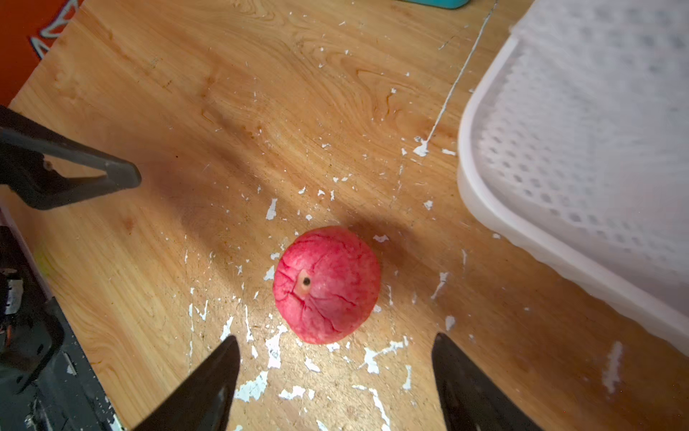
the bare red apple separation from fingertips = 4.3 cm.
